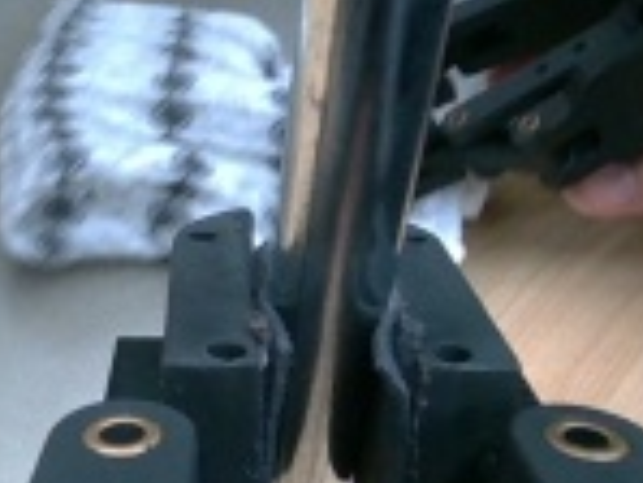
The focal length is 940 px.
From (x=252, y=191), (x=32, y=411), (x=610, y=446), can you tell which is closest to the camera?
(x=610, y=446)

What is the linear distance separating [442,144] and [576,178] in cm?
3.4

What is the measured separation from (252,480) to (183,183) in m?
0.18

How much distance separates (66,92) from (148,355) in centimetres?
19.1

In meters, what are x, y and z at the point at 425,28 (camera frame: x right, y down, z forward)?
(0.008, -0.017, 0.074)

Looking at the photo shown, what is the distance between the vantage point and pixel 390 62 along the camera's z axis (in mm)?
75

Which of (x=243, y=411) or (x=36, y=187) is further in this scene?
(x=36, y=187)

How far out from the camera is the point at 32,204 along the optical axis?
0.789 ft

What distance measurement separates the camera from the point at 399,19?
0.07m

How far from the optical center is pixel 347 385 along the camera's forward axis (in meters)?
0.09

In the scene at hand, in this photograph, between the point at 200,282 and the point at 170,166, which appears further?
the point at 170,166

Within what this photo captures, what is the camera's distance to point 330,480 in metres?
0.09

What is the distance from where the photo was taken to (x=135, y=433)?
0.241ft

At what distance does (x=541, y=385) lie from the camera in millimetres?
247

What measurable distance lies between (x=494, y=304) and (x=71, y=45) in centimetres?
14.8

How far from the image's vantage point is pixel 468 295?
0.301ft

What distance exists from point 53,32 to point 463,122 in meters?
0.14

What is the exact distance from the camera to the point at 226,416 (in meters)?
0.08

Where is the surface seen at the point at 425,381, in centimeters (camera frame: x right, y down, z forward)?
(0.8, 1.2, 7.9)

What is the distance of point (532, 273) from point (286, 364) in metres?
0.20

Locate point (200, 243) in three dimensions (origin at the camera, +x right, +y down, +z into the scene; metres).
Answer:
(-0.014, 0.000, 0.105)

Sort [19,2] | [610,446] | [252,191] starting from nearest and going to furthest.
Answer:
[610,446]
[252,191]
[19,2]
